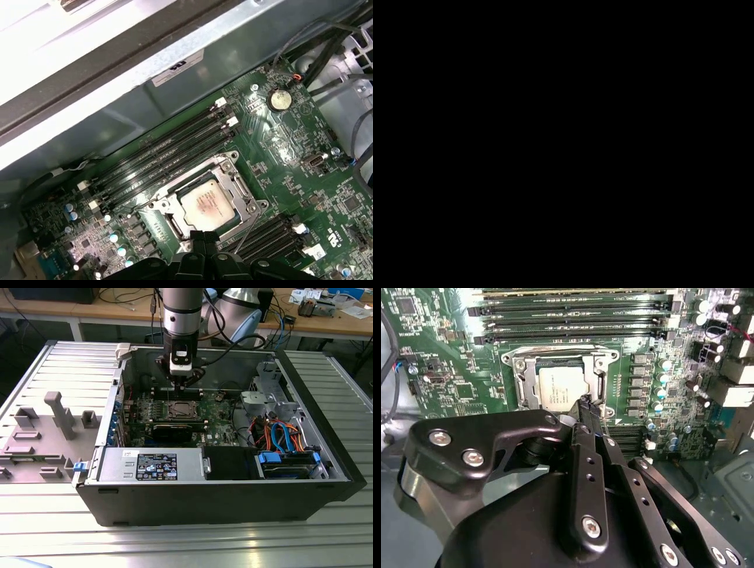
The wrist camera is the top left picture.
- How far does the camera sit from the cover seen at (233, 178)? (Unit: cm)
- 21.8 centimetres
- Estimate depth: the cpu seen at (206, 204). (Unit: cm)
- 21.6 centimetres
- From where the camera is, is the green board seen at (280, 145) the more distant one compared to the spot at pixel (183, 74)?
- Yes
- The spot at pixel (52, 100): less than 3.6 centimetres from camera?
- No
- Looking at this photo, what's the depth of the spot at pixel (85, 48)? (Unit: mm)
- 249 millimetres
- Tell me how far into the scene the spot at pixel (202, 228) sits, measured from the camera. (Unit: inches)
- 8.5 inches
